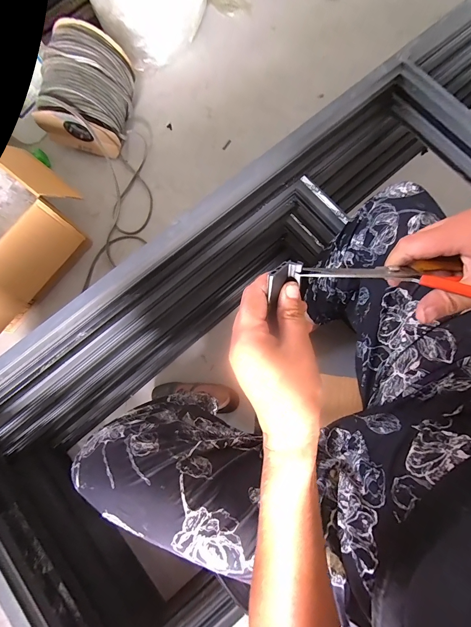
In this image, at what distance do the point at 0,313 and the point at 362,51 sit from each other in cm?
161.4

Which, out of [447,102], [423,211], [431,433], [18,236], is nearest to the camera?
[431,433]

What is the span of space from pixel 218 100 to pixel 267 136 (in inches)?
10.41

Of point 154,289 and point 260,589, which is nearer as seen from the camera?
point 260,589

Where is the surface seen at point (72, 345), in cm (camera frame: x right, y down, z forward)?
(-33.4, 6.5, 59.9)

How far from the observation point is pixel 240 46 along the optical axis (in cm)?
111.9

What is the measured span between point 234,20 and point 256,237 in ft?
3.333

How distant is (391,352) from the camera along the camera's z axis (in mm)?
451

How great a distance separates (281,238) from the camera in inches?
31.31

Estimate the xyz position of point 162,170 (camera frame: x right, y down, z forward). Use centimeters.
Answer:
(-26.2, -51.3, 104.7)

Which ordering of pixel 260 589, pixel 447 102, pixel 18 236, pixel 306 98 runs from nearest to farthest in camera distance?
pixel 260 589 → pixel 447 102 → pixel 18 236 → pixel 306 98

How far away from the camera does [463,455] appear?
30.8 centimetres

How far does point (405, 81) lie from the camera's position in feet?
2.084

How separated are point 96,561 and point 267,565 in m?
0.752

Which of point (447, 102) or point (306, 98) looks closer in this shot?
point (447, 102)

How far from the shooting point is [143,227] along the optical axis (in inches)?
40.24

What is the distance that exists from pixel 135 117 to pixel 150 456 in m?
1.168

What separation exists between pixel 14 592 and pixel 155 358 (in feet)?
1.727

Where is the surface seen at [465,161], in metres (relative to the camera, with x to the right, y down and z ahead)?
(0.507, -0.336, 0.646)

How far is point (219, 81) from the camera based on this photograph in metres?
1.128

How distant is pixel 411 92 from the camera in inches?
25.27

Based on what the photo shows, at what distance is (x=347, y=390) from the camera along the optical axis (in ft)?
1.808

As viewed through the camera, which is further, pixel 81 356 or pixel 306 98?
pixel 306 98
